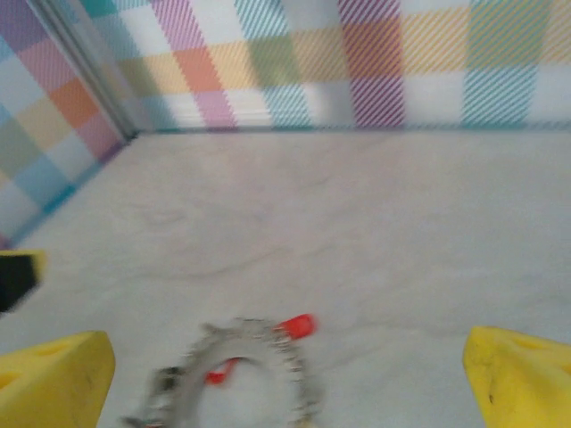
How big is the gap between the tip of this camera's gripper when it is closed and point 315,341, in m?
0.282

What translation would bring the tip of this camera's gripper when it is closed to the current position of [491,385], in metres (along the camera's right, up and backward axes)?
(0.048, -0.005, 0.011)

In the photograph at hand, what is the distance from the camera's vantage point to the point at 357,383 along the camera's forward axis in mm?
317

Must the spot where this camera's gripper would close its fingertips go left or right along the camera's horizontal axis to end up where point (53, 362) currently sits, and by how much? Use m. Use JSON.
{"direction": "left", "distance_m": 0.049}

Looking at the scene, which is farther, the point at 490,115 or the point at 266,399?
the point at 490,115

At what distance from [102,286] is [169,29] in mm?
484

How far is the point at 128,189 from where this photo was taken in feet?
2.185

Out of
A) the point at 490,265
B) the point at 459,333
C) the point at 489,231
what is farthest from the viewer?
the point at 489,231

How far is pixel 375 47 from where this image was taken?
20.91 inches

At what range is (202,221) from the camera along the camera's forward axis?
0.539 meters

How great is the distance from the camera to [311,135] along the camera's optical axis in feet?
2.076

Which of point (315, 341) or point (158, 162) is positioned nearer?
point (315, 341)

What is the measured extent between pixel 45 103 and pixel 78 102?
0.254 ft

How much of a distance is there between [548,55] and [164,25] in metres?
0.623

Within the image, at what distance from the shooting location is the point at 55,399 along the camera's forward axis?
7.3 cm

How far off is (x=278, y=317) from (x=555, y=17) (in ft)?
1.608

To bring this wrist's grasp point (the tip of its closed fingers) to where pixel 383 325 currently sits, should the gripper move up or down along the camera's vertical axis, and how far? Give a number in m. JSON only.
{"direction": "down", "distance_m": 0.076}

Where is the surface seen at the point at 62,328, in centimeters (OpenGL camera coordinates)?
(-28.8, -14.9, -45.6)

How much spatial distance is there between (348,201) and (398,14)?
27.2 cm

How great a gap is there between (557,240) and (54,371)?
0.448 metres

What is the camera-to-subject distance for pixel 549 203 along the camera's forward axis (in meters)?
0.402

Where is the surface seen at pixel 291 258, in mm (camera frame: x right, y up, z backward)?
(13, -54, -442)

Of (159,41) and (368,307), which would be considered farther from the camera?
(159,41)

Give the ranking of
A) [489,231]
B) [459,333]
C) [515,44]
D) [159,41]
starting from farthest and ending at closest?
[159,41] > [515,44] > [489,231] > [459,333]

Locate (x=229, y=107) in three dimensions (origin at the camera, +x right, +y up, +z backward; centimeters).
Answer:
(-10.8, 22.6, -73.2)

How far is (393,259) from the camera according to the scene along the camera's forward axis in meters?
0.402

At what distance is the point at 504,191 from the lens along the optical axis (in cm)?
43.1
